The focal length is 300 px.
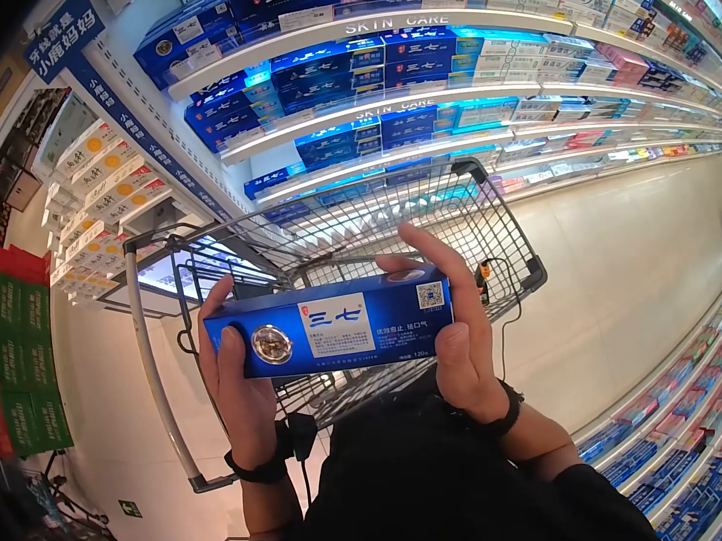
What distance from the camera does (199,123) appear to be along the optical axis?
1.695 ft

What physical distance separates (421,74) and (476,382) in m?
0.651

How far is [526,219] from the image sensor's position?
1462 mm

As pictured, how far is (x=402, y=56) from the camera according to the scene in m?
0.500

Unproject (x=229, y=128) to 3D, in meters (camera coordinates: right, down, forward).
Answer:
(-0.303, -0.316, 0.568)

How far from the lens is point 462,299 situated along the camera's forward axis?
18.0 cm

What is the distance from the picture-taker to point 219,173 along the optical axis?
0.637 meters

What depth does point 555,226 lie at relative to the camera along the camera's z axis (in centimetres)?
137.8

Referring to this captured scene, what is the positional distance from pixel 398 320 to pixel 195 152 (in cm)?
58.0

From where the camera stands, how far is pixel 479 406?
0.675 feet

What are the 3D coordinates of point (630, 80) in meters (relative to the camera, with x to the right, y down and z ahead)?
(0.940, -0.716, 0.557)

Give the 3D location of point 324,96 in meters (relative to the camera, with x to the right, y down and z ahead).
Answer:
(-0.090, -0.378, 0.567)

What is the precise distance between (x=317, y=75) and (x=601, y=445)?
172.4 centimetres

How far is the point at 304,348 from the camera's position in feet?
0.663

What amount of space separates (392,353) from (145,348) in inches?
19.04

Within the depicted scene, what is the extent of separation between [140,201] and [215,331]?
0.542 m

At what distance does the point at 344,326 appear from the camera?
19.3 centimetres

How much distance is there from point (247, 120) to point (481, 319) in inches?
24.78
